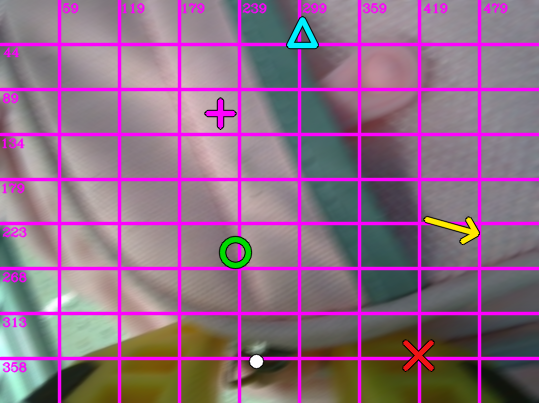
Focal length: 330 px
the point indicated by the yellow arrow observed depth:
6.0 centimeters
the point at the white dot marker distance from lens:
7.8 centimeters
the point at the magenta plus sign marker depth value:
6.7 centimeters
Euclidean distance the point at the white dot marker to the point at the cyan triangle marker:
7.3 centimeters
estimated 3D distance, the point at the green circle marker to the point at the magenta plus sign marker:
2.9 centimeters
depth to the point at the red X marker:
6.8 centimeters
